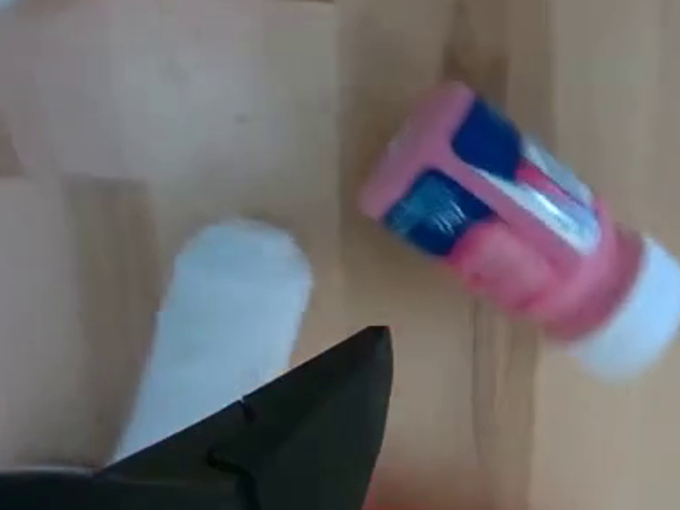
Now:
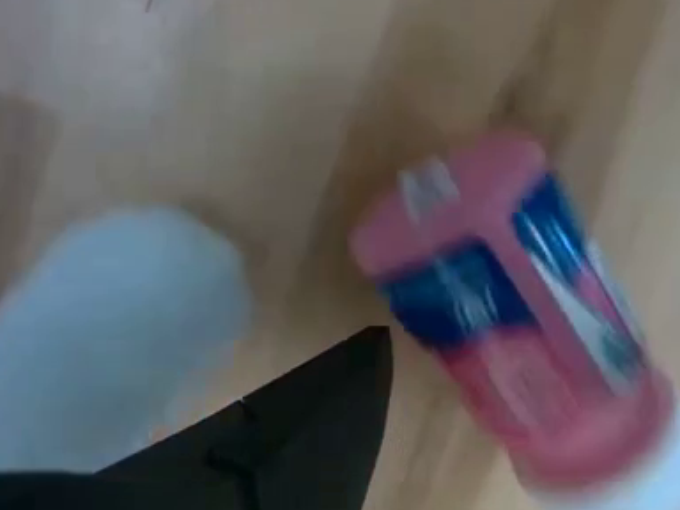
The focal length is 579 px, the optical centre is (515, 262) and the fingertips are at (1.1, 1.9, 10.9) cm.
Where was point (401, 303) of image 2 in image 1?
[402, 232]
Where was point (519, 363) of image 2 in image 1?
[498, 249]
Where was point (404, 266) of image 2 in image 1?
[393, 204]
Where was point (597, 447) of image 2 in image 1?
[587, 295]
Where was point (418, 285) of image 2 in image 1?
[406, 214]
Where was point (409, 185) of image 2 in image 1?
[394, 149]
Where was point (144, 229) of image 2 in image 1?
[224, 238]
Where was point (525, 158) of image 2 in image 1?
[455, 98]
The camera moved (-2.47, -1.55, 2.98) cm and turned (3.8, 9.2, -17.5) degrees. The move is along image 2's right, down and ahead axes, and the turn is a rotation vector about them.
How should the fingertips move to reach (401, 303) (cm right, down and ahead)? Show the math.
Same point in image 1: (402, 232)
Lens distortion: small
Corrected for the turn = (402, 232) rotated by (-3.8, -9.2, 17.5) degrees = (313, 221)
Disparity in x = 313 - 401 = -88 px
Pixels from centre = 313 - 515 = -202 px
Depth = (focal length * move right - pixels from centre * move ahead) / disparity = (579 * (-2.47) - (-202) * 2.98) / (-88) = (-1430.13 - (-601.96)) / (-88) = -828.17 / (-88) = 9.4 cm
Right of the camera = (x - centre x) * depth / focal length = (401 - 515) * 9.4 / 579 = -1.9 cm
Down from the camera = (y - centre y) * depth / focal length = (303 - 262) * 9.4 / 579 = 0.7 cm
Offset = (right, down, depth) - fingertips = (-1.9, 0.7, 9.4) - (1.1, 1.9, 10.9) = (-3.0, -1.2, -1.5) cm
Between the fingers? maybe
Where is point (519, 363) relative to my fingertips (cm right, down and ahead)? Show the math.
Same point in image 1: (498, 249)
Lens distortion: small
Corrected for the turn = (498, 249) rotated by (-3.8, -9.2, 17.5) degrees = (404, 268)
Disparity in x = 404 - 519 = -115 px
Pixels from centre = 404 - 515 = -111 px
Depth = (focal length * move right - pixels from centre * move ahead) / disparity = (579 * (-2.47) - (-111) * 2.98) / (-115) = (-1430.13 - (-330.78)) / (-115) = -1099.35 / (-115) = 9.6 cm
Right of the camera = (x - centre x) * depth / focal length = (519 - 515) * 9.6 / 579 = 0.1 cm
Down from the camera = (y - centre y) * depth / focal length = (363 - 262) * 9.6 / 579 = 1.7 cm
Offset = (right, down, depth) - fingertips = (0.1, 1.7, 9.6) - (1.1, 1.9, 10.9) = (-1.0, -0.2, -1.3) cm
Between the fingers? yes
